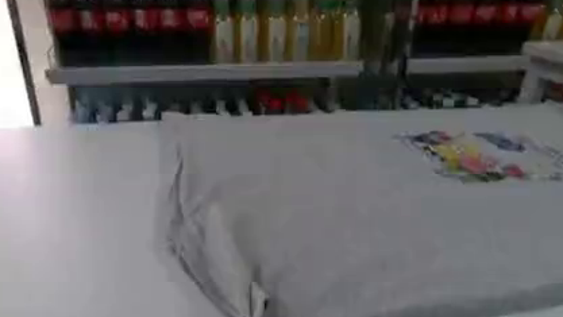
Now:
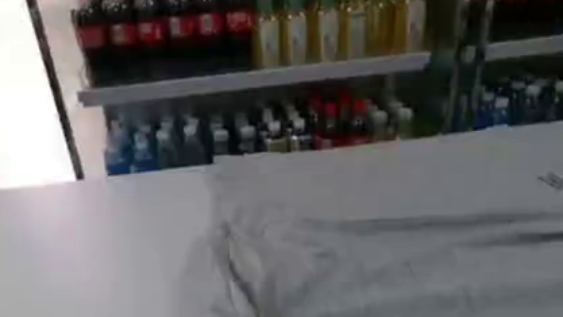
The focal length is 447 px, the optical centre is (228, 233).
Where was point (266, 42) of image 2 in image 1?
[221, 40]
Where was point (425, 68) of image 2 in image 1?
[359, 75]
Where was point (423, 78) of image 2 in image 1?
[357, 84]
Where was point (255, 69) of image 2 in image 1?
[211, 63]
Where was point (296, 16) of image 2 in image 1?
[248, 20]
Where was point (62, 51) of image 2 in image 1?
[32, 32]
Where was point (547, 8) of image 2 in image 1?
[460, 34]
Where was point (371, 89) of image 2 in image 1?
[313, 91]
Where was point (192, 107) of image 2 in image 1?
[151, 93]
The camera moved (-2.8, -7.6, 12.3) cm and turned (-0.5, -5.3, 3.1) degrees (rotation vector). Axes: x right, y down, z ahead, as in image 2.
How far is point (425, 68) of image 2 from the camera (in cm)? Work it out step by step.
Same point in image 1: (359, 75)
Lens distortion: small
With the camera's turn undone = (359, 75) rotated by (0.5, 5.3, -3.1) degrees = (396, 57)
Disparity in x = 396 - 425 = -29 px
Pixels from centre = 396 - 228 = 168 px
Depth = (focal length × move right - pixels from centre × move ahead) / disparity = (447 × (-2.8) - 168 × 12.3) / (-29) = (-1251.6 - 2066.4) / (-29) = -3318 / (-29) = 114.4 cm
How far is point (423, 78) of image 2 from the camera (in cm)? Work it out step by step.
Same point in image 1: (357, 84)
Lens distortion: small
With the camera's turn undone = (357, 84) rotated by (0.5, 5.3, -3.1) degrees = (395, 67)
Disparity in x = 395 - 423 = -28 px
Pixels from centre = 395 - 228 = 167 px
Depth = (focal length × move right - pixels from centre × move ahead) / disparity = (447 × (-2.8) - 167 × 12.3) / (-28) = (-1251.6 - 2054.1) / (-28) = -3305.7 / (-28) = 118.1 cm
